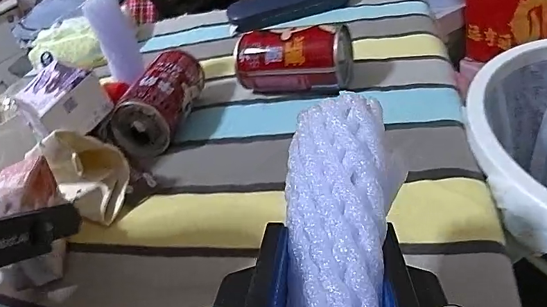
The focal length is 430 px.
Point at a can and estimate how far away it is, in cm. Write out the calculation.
Position in the image: (312, 58)
Edges: (235, 61), (351, 57)
Apparent span = sqrt((351 - 235)**2 + (61 - 57)**2) = 116 px
True span ~ 8.7 cm
Depth = focal length * true span / apparent span = 430 * 8.7 / 116 = 32.2 cm
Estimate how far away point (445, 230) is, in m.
0.19
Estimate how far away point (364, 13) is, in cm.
45.4
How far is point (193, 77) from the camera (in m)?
0.32
